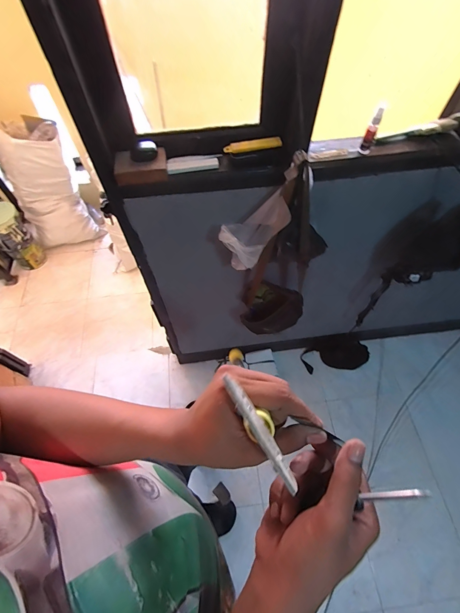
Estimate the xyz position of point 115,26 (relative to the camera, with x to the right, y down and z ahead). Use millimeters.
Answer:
(-198, -482, 529)

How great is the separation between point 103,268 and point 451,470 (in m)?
2.395

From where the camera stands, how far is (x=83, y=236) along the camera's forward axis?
7.063ft

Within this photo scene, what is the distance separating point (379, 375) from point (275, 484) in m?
1.582

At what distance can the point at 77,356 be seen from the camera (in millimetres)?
1775

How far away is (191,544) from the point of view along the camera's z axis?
35.7 cm

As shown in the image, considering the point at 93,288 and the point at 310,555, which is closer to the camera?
the point at 310,555

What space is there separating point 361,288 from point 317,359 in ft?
1.945

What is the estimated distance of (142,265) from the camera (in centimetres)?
92.8

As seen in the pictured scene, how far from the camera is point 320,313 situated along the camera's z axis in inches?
54.10

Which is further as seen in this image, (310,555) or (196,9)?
(196,9)

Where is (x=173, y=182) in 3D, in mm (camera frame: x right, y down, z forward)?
(-129, -283, 702)

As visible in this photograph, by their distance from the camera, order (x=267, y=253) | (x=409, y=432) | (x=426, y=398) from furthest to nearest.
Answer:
(x=426, y=398) → (x=409, y=432) → (x=267, y=253)

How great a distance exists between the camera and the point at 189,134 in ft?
2.245

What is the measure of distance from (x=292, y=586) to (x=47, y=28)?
0.723 metres

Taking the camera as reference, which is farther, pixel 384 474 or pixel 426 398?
pixel 426 398

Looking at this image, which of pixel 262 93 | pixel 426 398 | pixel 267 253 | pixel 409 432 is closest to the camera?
pixel 262 93

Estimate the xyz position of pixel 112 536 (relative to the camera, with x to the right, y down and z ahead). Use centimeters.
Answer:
(-10.5, 20.6, 27.6)

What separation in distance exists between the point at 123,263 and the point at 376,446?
1816 millimetres

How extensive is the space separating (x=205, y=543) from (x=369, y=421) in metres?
1.397

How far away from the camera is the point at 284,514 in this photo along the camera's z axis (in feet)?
0.893

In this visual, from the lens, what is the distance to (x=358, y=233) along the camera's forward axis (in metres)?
0.967

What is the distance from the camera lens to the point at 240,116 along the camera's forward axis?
2.226 ft
